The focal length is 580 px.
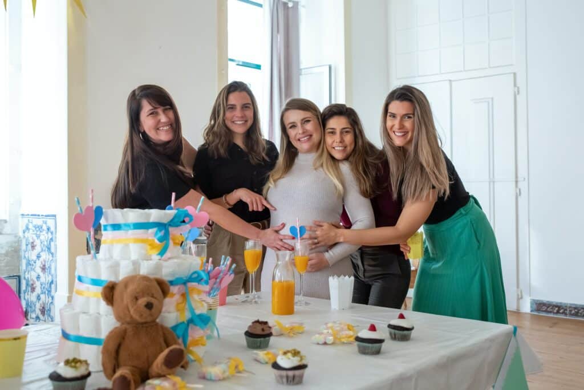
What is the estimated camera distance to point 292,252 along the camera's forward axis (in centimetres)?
180

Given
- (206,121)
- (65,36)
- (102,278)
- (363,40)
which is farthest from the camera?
(363,40)

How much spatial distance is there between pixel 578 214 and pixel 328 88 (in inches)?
100

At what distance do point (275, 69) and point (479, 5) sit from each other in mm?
2015

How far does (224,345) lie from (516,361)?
76 cm

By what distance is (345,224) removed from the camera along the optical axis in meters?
2.58

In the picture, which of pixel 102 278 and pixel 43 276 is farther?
pixel 43 276

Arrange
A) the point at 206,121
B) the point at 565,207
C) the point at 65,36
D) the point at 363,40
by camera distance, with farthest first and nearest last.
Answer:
the point at 363,40 > the point at 565,207 > the point at 206,121 > the point at 65,36

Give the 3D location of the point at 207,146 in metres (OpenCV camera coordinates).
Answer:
(-0.39, -0.22, 2.69)

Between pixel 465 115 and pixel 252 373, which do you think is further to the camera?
pixel 465 115

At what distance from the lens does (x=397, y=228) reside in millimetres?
2123

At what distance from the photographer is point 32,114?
357 cm

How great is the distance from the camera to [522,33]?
5.21 m

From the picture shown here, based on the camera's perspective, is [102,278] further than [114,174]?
No

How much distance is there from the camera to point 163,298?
1.08 metres

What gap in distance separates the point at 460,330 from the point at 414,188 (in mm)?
683

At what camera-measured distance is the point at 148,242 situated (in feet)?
3.89

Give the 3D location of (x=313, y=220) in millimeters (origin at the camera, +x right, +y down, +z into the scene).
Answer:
(85, 98, 2225)

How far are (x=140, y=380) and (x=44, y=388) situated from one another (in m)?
0.23

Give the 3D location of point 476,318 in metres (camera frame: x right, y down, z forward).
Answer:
(0.69, 0.46, 2.17)

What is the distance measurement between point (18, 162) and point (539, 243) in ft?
13.9

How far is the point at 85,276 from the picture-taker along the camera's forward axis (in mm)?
1156

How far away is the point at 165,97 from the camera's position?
2393 millimetres
